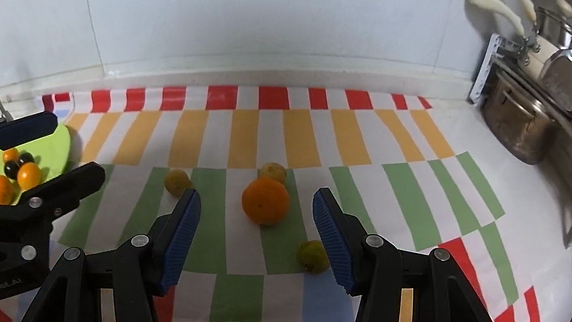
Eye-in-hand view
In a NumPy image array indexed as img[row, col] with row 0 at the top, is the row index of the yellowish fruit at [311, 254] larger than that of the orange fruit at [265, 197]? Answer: Yes
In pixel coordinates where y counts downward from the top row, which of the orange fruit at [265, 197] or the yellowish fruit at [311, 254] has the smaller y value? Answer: The orange fruit
